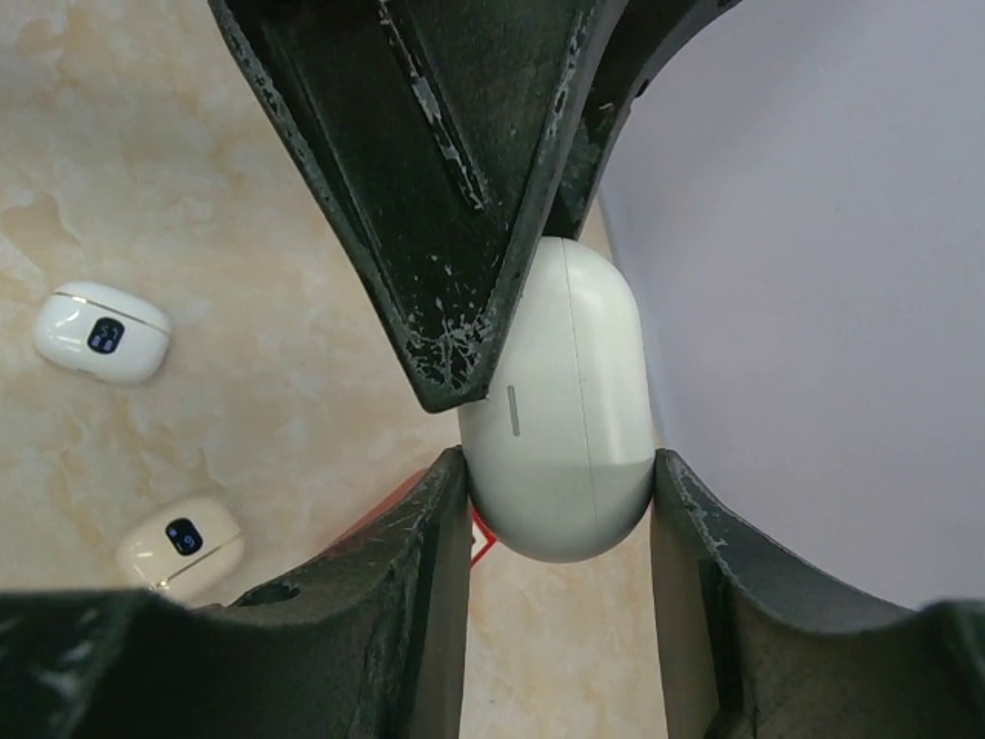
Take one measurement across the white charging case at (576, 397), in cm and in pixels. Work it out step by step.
Physical size ~ 3.8 cm
Endpoints: (459, 413), (648, 388)
Size in the image = sqrt((648 - 459)**2 + (413 - 388)**2) = 191 px
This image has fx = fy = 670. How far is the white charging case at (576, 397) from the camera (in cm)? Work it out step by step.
Depth = focal length * physical size / size in the image = 670 * 3.8 / 191 = 13.3 cm
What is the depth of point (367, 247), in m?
0.115
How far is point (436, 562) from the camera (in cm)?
9.1
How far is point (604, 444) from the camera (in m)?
0.128
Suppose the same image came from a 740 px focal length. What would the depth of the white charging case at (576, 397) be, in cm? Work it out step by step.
Depth = focal length * physical size / size in the image = 740 * 3.8 / 191 = 14.7 cm
